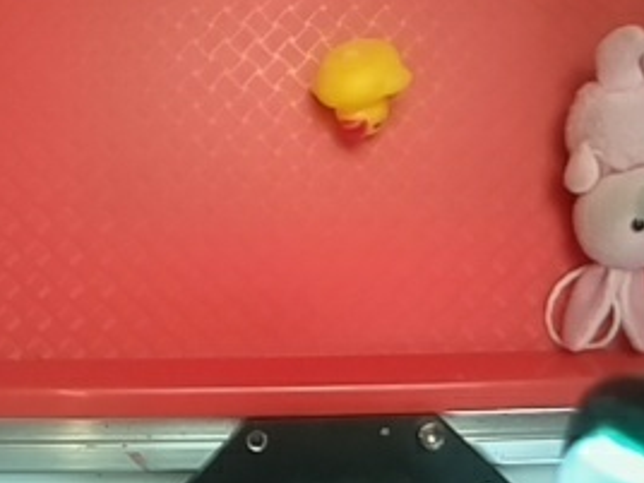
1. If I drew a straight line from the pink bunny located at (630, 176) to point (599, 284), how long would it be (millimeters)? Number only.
41
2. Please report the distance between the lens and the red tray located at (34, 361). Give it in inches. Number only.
11.1
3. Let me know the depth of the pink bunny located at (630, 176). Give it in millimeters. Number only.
266
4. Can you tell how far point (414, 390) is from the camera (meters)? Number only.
0.277
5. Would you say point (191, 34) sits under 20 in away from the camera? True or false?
True
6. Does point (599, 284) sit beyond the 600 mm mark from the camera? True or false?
False
